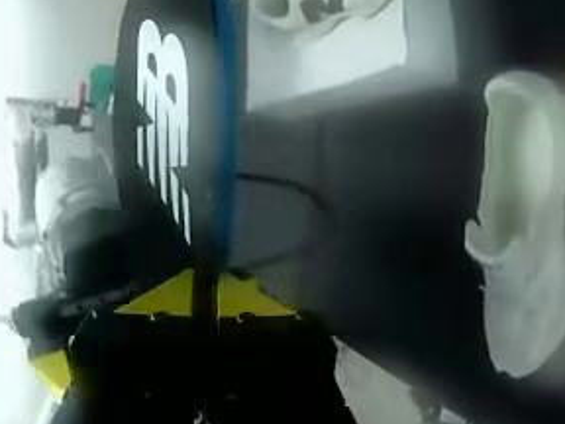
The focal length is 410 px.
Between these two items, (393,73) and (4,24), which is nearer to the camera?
(393,73)

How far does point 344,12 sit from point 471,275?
16.36 inches

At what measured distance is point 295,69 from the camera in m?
0.727

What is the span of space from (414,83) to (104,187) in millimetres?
367

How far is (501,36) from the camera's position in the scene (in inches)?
15.39

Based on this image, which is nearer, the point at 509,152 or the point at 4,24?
the point at 509,152

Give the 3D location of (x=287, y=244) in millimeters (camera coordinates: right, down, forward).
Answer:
(10, 63, 802)

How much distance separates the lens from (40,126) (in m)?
1.434

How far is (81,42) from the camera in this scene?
12.596 feet

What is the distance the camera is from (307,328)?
9.1cm

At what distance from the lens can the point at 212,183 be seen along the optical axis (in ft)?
0.369

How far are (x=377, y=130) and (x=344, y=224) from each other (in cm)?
15.9

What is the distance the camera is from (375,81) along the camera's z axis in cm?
47.6

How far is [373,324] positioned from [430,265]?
0.142m

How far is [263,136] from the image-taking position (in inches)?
34.20

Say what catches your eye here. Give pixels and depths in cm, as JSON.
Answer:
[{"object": "dark bench", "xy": [381, 175], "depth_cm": 58.2}]

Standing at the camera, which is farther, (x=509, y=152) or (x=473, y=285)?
(x=473, y=285)

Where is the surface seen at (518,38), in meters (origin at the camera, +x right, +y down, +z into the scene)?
(0.267, -0.168, 0.372)
